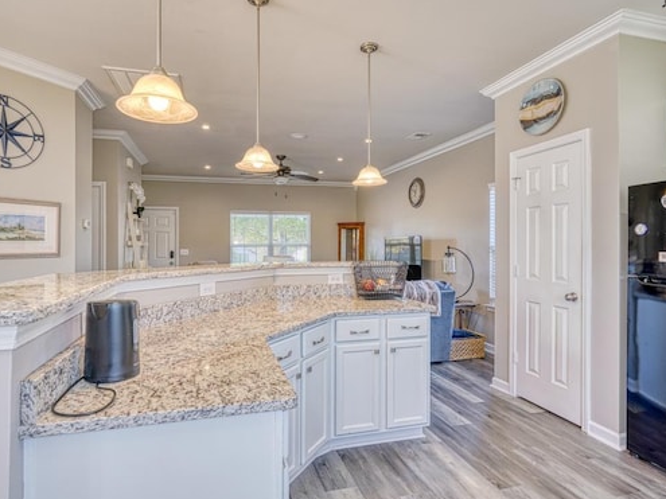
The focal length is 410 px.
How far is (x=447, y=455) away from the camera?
2544mm

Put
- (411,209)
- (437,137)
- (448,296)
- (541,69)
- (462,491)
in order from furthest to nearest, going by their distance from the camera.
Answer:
(411,209) → (437,137) → (448,296) → (541,69) → (462,491)

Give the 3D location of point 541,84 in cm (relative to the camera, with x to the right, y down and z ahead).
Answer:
(162, -129, 327)

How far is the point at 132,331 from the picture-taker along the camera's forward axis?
50.7 inches

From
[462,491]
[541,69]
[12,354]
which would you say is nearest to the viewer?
[12,354]

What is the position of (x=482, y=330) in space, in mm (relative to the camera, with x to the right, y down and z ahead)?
(1882, 1025, 5198)

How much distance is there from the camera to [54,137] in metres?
3.28

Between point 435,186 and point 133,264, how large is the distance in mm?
4570

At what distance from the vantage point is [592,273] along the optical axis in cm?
288

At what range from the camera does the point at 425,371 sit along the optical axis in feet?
8.98

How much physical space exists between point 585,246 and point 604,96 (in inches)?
39.7

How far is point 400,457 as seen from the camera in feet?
8.22

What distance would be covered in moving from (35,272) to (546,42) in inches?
167

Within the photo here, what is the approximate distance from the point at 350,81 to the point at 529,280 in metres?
2.27

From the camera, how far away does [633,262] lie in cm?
256

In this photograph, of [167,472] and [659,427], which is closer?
[167,472]

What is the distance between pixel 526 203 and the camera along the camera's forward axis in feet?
11.3

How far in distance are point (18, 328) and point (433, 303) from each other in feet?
13.3

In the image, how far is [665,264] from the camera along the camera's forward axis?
7.82 feet

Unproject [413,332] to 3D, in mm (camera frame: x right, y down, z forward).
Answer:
(535, 559, 2722)

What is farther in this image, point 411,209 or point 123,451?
point 411,209

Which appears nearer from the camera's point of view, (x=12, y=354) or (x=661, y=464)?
(x=12, y=354)

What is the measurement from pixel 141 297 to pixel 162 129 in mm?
3661
